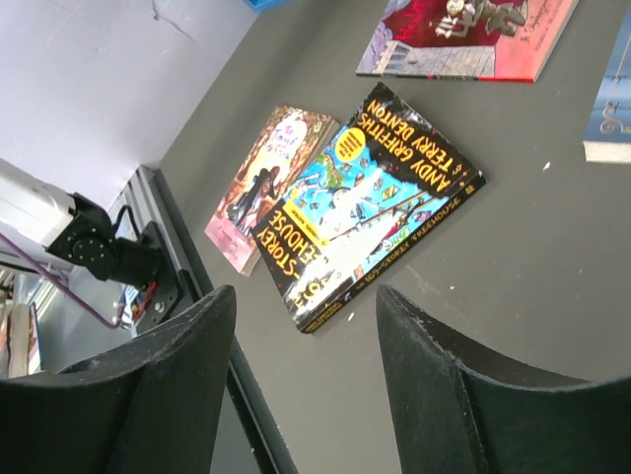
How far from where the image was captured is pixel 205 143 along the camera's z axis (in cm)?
62.7

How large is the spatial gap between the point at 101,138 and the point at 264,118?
0.392 metres

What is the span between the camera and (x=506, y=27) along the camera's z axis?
320 millimetres

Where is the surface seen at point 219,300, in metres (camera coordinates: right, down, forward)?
(-0.030, 0.019, 0.122)

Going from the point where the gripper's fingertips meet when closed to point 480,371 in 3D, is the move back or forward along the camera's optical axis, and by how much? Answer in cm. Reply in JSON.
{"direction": "back", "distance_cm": 7.8}

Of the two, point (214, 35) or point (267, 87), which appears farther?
point (214, 35)

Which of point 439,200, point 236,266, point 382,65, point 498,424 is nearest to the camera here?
point 498,424

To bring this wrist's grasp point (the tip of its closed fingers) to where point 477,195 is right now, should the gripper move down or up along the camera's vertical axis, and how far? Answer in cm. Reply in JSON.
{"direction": "up", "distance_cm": 5.4}

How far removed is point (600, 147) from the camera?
233mm

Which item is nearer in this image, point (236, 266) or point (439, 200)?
point (439, 200)

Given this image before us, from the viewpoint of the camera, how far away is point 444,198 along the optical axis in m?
0.291

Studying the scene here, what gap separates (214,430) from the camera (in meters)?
0.115

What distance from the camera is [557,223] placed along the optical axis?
250mm

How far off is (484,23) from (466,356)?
353mm

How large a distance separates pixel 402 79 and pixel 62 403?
0.402m

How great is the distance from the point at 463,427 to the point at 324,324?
0.283 m

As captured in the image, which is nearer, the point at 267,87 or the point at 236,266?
the point at 236,266

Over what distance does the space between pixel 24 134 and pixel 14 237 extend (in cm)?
20.6

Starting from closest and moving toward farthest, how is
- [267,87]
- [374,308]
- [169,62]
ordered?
[374,308] < [267,87] < [169,62]

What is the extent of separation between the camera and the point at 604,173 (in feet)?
0.793

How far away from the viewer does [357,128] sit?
1.165 ft

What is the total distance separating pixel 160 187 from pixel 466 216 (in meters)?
0.580

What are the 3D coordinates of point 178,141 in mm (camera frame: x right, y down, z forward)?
(-249, -180, 704)

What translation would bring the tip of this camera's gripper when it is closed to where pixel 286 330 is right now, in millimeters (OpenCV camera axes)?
(-24, 67, 224)

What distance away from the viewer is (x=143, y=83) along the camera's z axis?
711mm

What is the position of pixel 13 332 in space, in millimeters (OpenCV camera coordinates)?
(-593, 180, 750)

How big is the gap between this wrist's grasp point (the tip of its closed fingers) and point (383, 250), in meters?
0.172
